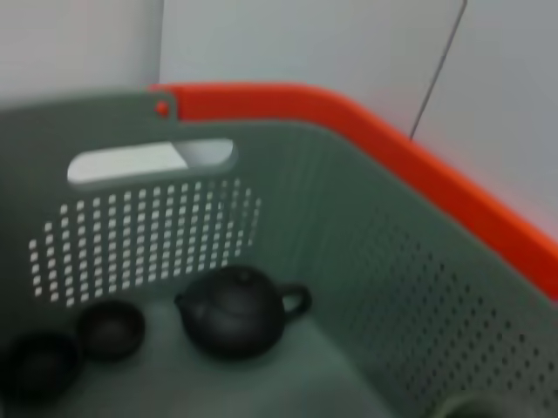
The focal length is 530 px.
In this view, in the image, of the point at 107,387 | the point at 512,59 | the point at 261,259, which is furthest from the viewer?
the point at 261,259

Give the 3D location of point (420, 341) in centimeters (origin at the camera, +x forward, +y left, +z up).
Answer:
(35.3, -9.1, -8.7)

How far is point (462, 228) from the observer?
30.7cm

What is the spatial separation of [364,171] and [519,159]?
0.334 feet

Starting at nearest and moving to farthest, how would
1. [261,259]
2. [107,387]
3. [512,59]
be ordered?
[512,59], [107,387], [261,259]

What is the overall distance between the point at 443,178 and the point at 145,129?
0.18 metres

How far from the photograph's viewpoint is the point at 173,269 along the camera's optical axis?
16.33 inches

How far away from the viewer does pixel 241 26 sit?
19.26 inches

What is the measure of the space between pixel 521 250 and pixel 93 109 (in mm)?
247

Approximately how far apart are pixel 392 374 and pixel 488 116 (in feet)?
0.63

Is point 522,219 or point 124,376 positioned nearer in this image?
point 522,219

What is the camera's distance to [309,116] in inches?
14.75

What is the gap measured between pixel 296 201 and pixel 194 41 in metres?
0.26

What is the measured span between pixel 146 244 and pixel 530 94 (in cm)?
26.7

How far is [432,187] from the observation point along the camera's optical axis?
0.32m

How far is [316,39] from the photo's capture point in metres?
0.41

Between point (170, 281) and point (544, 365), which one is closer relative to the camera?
point (544, 365)

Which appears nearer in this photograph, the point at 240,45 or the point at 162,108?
the point at 162,108

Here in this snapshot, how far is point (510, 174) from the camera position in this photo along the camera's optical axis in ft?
0.97

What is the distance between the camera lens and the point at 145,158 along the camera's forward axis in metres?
0.58

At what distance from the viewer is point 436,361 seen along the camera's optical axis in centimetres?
34.6

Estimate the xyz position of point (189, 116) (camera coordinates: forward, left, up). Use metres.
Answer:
(0.339, 0.061, 0.061)

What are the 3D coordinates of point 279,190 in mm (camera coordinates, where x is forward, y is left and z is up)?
(408, 4, 16)
